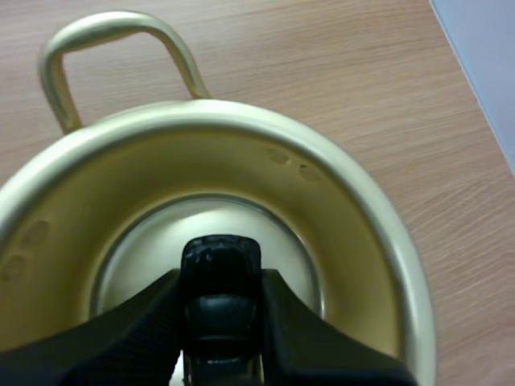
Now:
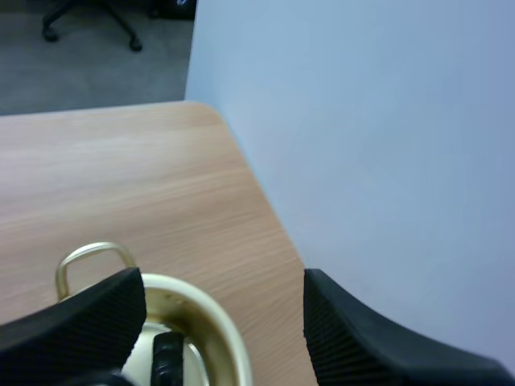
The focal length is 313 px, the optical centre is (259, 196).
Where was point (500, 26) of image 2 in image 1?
out of view
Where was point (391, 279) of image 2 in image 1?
out of view
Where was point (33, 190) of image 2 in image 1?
[37, 18]
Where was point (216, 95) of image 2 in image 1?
out of view
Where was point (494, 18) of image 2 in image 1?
out of view
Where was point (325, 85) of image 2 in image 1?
out of view
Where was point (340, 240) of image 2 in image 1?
out of view
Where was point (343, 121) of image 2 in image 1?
out of view
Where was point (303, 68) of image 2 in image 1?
out of view
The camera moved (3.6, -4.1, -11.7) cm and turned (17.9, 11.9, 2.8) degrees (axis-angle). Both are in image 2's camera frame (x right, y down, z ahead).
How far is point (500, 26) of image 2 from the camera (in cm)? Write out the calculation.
Same point in image 1: out of view, so can't triangulate
Estimated depth ≈ 16.5 cm
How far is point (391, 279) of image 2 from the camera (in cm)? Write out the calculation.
Same point in image 1: out of view, so can't triangulate
Estimated depth ≈ 28.2 cm
